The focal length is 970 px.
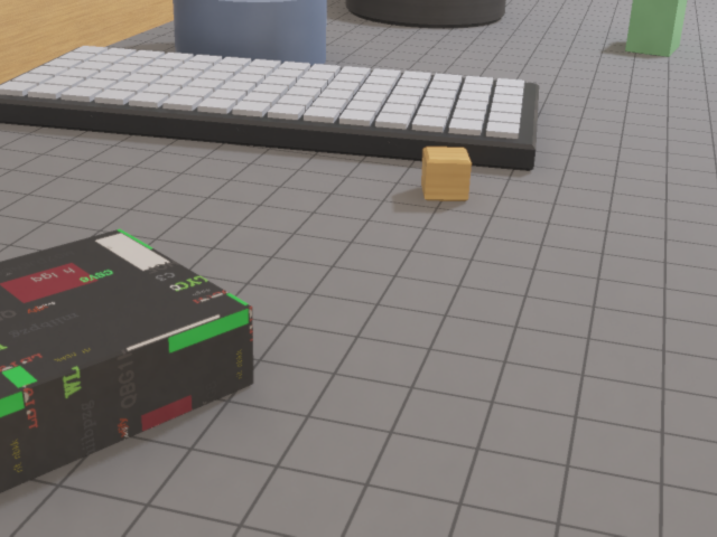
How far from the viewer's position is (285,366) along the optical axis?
0.307 metres

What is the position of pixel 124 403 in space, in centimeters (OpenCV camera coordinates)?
(-6.3, 3.7, 26.4)

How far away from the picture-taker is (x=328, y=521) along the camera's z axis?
240 mm

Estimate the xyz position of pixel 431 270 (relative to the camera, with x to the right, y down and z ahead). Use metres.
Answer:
(0.029, 0.001, 0.375)

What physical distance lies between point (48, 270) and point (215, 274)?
0.253 ft

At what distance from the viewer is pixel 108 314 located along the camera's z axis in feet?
0.904

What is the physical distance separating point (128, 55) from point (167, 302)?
1.208 ft

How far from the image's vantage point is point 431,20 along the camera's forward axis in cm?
79.7

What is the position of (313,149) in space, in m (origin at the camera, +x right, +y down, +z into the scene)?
(-0.023, -0.061, 0.498)

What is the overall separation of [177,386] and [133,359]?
1.9cm

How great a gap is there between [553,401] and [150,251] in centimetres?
13.7

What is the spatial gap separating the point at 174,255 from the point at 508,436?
16.4 cm

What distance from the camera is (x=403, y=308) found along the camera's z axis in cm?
34.5

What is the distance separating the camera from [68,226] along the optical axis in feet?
1.321

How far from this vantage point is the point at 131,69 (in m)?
0.574

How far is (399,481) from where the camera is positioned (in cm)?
25.5

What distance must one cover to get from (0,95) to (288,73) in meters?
0.162

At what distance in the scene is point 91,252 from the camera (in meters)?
0.314
